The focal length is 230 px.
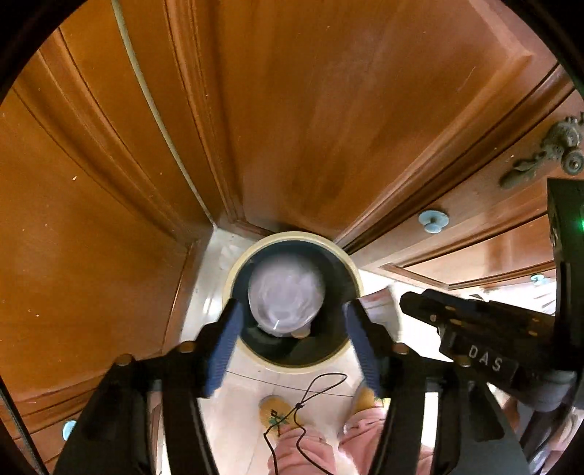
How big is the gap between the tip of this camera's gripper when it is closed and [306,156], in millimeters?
157

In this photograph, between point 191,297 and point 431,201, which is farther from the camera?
point 191,297

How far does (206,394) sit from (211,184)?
34.0 centimetres

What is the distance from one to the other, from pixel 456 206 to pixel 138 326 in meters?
0.470

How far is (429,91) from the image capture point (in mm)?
100

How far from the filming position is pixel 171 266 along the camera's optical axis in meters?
0.391

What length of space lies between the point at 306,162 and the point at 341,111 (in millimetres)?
83

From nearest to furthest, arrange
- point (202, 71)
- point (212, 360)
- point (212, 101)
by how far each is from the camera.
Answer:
point (212, 360) → point (202, 71) → point (212, 101)

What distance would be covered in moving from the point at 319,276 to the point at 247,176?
0.285 m

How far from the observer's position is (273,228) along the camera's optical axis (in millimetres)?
464

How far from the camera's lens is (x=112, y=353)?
21.3 cm

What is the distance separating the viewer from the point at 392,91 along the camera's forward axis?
0.376 feet

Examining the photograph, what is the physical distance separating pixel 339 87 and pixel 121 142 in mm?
212

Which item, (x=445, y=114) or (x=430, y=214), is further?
(x=430, y=214)

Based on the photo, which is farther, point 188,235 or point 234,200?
point 188,235

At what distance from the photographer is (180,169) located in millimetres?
310

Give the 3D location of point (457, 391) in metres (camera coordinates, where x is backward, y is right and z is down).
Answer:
(-0.049, 0.057, 0.050)

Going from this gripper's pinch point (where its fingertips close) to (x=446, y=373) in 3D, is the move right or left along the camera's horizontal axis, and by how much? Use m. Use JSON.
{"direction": "right", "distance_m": 0.059}

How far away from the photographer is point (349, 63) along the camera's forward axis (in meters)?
0.105

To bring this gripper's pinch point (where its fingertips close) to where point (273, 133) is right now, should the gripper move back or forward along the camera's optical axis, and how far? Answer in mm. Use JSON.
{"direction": "forward", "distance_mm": 69}

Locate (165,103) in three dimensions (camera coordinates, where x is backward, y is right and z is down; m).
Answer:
(-0.178, -0.134, -0.153)

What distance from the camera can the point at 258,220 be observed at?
0.447 meters

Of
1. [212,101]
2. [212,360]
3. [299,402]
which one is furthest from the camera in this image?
[299,402]

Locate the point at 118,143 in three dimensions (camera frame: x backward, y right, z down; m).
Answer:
(-0.161, -0.175, -0.105)

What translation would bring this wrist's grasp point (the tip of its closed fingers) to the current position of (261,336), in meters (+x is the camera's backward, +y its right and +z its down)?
(-0.348, -0.065, 0.166)

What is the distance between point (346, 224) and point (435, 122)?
0.225 metres

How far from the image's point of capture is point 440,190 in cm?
18.4
